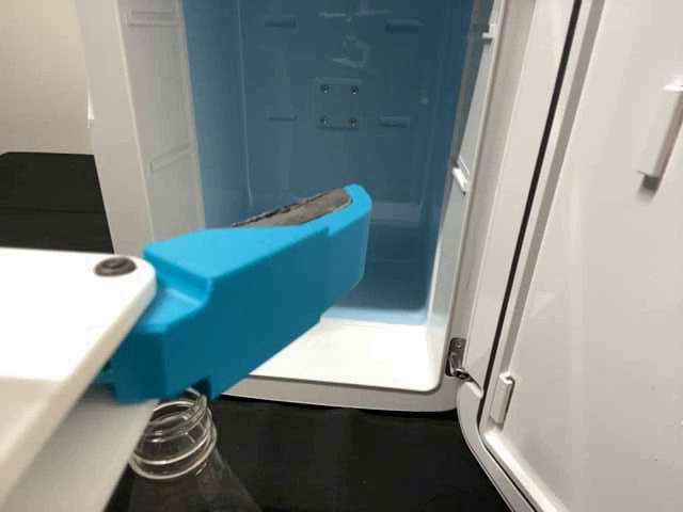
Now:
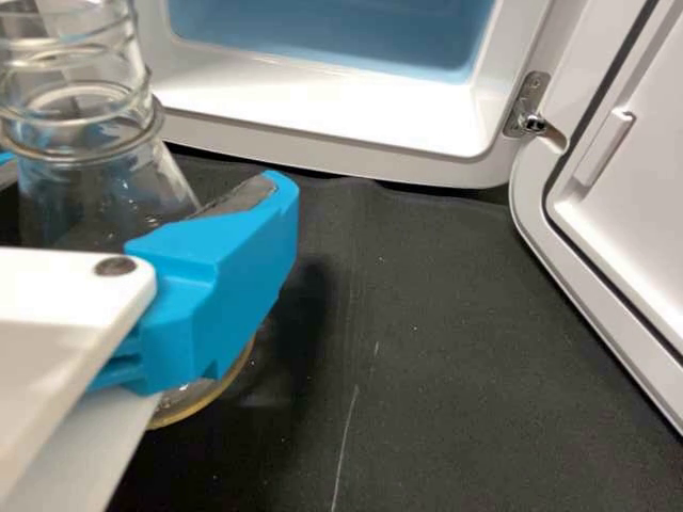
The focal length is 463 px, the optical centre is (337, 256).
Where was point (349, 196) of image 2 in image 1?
[342, 425]
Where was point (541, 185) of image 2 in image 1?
[474, 416]
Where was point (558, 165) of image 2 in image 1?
[480, 405]
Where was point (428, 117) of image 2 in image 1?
[396, 356]
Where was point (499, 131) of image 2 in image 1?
[443, 372]
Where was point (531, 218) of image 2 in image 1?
[473, 438]
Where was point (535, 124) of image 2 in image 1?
[461, 374]
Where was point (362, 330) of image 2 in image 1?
out of view
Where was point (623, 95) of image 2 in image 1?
[503, 364]
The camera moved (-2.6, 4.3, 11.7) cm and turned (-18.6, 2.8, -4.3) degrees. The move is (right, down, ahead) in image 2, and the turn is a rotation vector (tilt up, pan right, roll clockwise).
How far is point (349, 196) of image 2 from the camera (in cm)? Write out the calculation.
Same point in image 1: (342, 425)
Lens distortion: small
Corrected for the turn = (342, 425) rotated by (18.6, -2.8, 4.3) degrees = (313, 267)
Parallax in y = 267 − 196 = 71 px
Pixels from centre = 267 − 256 = 11 px
Depth = (focal length × move down − pixels from centre × move ahead) / parallax = (463 × 4.3 − 11 × 11.7) / 71 = (1990.9 − 128.7) / 71 = 1862.2 / 71 = 26.2 cm
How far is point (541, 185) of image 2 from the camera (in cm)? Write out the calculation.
Same point in image 1: (474, 416)
Lens distortion: small
Corrected for the turn = (474, 416) rotated by (18.6, -2.8, 4.3) degrees = (436, 267)
Parallax in x = 436 − 541 = -105 px
Pixels from centre = 436 − 337 = 99 px
Depth = (focal length × move right − pixels from centre × move ahead) / parallax = (463 × (-2.6) − 99 × 11.7) / (-105) = (-1203.8 − 1158.3) / (-105) = -2362.1 / (-105) = 22.5 cm
